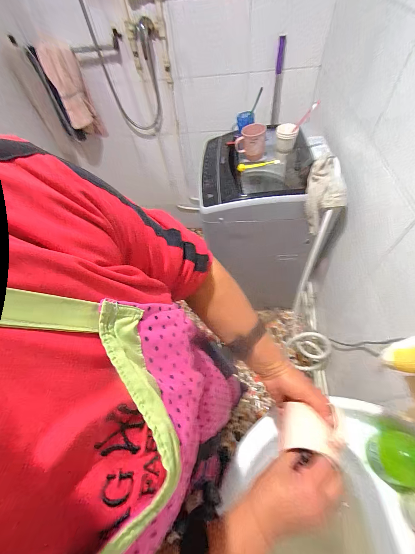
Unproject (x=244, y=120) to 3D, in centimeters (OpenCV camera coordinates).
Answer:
(15.1, -63.4, 92.8)

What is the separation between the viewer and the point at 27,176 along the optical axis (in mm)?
172

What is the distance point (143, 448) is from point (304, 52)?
1477 mm

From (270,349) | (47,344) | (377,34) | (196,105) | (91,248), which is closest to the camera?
(47,344)

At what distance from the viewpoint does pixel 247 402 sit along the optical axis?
1.280m

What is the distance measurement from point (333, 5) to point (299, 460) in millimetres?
1462

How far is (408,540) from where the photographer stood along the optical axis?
1.467 feet

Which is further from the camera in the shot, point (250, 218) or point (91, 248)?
point (250, 218)

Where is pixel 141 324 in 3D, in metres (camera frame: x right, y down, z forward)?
(-0.061, 0.043, 0.218)

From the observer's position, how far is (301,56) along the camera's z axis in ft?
3.331

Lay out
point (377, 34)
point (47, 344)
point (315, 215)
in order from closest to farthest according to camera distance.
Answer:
point (47, 344), point (315, 215), point (377, 34)

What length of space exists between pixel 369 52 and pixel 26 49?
138.8 cm

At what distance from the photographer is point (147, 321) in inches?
8.82

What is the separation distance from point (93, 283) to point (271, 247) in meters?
0.882

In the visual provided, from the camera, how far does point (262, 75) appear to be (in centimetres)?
107.3

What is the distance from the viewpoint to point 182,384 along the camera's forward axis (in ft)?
0.764

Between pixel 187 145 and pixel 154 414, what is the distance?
1.439 metres

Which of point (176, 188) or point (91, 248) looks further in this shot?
point (176, 188)

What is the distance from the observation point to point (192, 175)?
1.460 metres

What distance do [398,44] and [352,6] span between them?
9.19 inches

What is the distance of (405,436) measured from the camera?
1.453 feet

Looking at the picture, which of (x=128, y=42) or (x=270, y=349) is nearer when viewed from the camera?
(x=270, y=349)

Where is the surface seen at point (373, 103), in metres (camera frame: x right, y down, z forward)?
(0.738, -0.767, 1.012)
